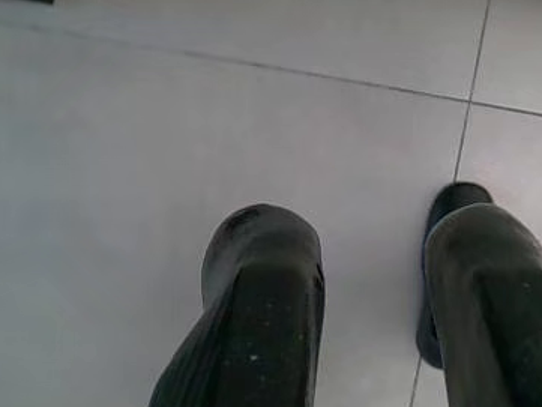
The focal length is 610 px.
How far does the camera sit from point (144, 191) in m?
0.667

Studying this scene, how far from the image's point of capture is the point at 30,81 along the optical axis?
683 millimetres

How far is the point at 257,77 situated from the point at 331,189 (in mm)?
140

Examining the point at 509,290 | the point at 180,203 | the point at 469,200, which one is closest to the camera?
the point at 509,290

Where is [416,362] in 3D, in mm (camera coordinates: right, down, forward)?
(151, 165, 619)

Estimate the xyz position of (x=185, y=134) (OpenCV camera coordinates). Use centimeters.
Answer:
(-8.8, -7.2, 65.7)

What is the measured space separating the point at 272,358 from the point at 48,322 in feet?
2.254

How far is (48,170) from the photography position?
685 mm

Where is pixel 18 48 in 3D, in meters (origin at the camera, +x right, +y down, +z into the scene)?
(-0.266, -0.164, 0.680)

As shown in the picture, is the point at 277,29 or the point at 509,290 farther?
the point at 277,29

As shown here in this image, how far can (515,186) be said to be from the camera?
60.0cm

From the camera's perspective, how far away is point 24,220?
69.3 centimetres

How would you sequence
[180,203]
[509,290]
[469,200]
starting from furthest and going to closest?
[180,203] → [469,200] → [509,290]

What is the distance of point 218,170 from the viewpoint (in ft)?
2.138

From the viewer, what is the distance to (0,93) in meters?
0.690

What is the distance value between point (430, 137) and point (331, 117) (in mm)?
103

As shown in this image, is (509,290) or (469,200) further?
(469,200)

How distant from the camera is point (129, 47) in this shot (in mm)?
663

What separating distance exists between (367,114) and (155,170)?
230 mm

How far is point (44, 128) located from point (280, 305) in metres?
0.666

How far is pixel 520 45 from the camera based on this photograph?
59.9 centimetres

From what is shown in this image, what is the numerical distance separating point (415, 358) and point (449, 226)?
562mm
